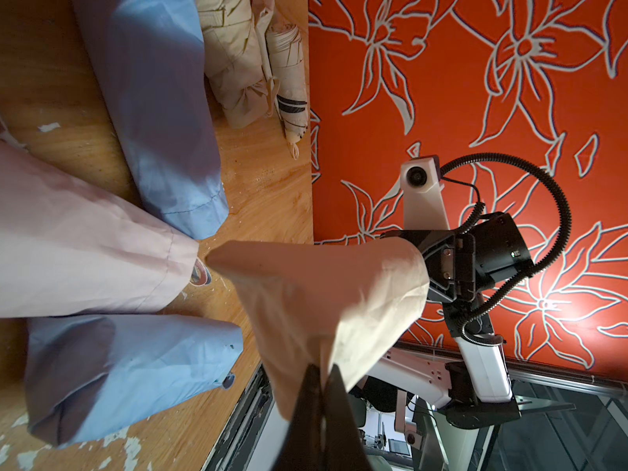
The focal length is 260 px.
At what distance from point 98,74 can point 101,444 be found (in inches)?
9.42

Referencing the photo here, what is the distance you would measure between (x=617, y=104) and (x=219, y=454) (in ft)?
3.066

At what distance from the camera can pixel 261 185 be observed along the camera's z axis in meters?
0.410

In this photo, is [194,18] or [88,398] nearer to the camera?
[88,398]

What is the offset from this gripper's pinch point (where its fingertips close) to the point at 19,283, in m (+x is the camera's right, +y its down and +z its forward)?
(-0.122, -0.030, 0.014)

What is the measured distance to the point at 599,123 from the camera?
53.7cm

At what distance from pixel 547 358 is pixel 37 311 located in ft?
3.498

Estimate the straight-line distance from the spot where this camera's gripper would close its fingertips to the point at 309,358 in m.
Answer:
0.008

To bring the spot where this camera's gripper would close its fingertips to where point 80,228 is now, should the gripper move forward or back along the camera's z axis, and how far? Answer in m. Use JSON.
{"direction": "forward", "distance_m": 0.035}

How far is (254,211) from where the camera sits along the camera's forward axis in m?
0.396

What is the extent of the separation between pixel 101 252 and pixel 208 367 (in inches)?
5.22

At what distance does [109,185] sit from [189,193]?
51mm

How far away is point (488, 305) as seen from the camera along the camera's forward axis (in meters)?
0.337

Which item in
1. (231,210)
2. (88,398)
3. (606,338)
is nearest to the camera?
(88,398)

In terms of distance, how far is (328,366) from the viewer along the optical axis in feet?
0.291

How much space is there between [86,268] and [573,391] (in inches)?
44.05

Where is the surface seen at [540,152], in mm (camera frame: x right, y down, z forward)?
(522, -179, 585)

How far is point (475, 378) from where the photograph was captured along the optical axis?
1.402ft

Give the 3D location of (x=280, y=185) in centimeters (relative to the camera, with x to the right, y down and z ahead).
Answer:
(-5.9, -8.6, 48.3)

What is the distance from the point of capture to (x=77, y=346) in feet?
0.478

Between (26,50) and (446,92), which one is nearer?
(26,50)

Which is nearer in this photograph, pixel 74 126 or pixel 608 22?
pixel 74 126

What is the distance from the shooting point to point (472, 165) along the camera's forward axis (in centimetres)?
63.4

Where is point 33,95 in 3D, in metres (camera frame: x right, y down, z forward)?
(-0.150, -0.070, 0.145)

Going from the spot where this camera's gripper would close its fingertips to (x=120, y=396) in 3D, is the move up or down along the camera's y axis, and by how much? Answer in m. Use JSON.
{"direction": "down", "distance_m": 0.034}

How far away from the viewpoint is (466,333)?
371 mm

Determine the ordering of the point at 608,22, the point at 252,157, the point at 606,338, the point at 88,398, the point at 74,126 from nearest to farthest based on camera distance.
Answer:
the point at 88,398
the point at 74,126
the point at 252,157
the point at 608,22
the point at 606,338
